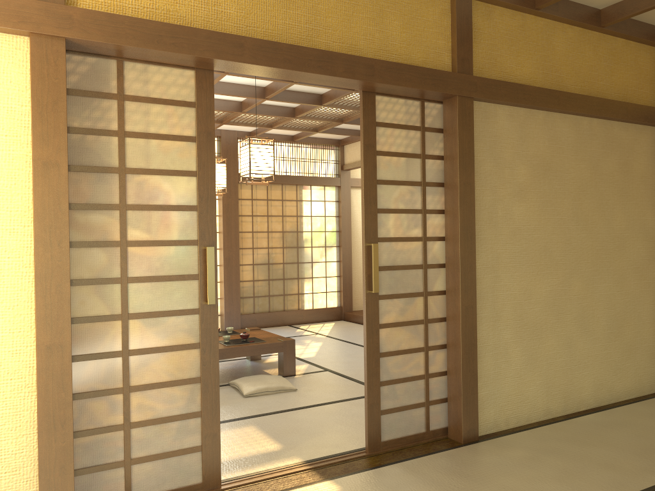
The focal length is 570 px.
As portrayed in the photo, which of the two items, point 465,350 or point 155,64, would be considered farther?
point 465,350

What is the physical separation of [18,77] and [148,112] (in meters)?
0.59

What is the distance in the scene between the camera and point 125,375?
2.79 meters

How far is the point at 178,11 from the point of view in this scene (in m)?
2.80

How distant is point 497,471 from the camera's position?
3.17 metres

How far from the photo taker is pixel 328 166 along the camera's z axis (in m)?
9.36

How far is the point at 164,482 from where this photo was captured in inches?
114

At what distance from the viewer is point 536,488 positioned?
295 centimetres

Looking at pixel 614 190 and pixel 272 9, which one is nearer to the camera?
pixel 272 9

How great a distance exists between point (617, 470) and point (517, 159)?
2041 millimetres

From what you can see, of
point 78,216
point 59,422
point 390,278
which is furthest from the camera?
point 390,278

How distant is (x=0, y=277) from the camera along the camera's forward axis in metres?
2.43

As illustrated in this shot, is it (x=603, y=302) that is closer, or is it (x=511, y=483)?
(x=511, y=483)

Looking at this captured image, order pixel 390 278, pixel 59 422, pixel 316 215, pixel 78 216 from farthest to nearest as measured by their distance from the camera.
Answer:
pixel 316 215, pixel 390 278, pixel 78 216, pixel 59 422

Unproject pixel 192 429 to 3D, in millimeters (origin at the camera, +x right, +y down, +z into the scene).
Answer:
(-706, 960, 2960)

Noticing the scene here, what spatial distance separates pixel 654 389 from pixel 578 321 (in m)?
1.16

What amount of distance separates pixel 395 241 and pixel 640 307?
2.44 m

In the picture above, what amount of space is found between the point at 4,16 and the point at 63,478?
6.56ft

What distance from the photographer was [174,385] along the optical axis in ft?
9.55

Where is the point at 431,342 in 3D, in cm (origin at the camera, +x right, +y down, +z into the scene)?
(69, 64, 374)

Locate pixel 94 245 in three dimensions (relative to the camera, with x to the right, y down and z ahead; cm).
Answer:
(-112, 0, 273)

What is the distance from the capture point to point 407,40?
11.5ft

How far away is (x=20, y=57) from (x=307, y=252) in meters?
6.85
